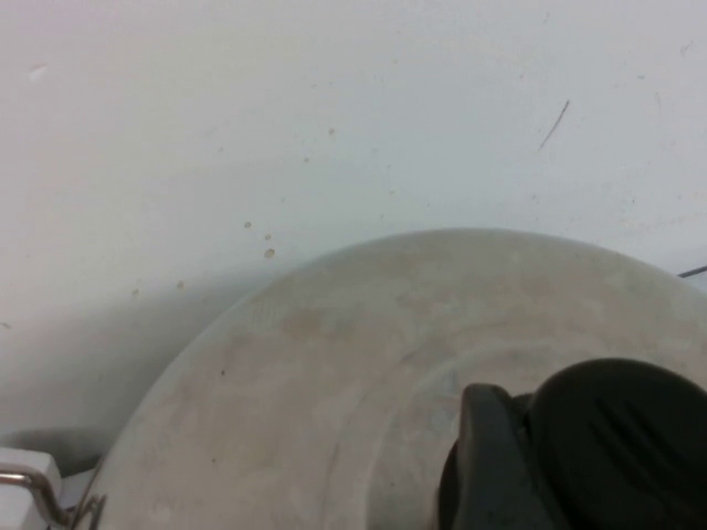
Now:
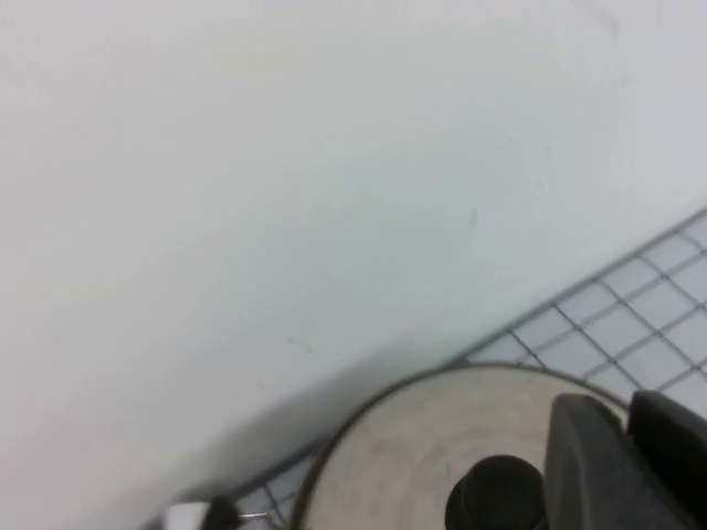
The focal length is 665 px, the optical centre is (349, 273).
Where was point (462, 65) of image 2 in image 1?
out of view
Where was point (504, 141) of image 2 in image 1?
out of view
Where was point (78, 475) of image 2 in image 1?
out of view
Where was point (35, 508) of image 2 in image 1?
out of view
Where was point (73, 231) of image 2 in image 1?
out of view
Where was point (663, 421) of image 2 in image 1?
on the gripper
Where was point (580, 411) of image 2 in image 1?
on the gripper
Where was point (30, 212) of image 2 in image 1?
out of view
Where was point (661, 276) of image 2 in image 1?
out of view
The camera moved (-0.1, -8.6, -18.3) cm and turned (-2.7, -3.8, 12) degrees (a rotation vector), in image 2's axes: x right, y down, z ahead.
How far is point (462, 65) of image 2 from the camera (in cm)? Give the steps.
Same point in image 1: out of view, so can't triangulate
Depth by eye ≈ 38.5 cm
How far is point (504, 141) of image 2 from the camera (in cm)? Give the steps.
Same point in image 1: out of view, so can't triangulate
Depth by eye ≈ 45.2 cm
